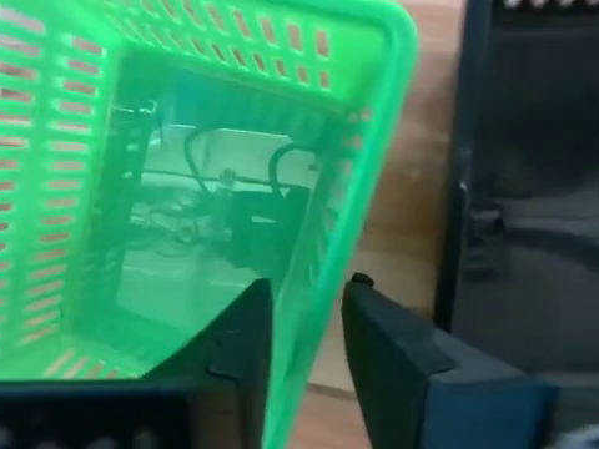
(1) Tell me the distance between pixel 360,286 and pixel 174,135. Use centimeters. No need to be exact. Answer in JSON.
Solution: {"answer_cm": 9}
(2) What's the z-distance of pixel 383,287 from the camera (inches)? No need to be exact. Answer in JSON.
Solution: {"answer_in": 6}
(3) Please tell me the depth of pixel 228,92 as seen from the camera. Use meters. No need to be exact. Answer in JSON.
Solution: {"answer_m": 0.14}
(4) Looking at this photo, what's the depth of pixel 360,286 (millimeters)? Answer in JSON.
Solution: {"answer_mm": 102}
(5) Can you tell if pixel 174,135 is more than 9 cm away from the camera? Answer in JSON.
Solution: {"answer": true}
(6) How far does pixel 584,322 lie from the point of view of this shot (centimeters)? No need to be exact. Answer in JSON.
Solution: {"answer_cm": 14}
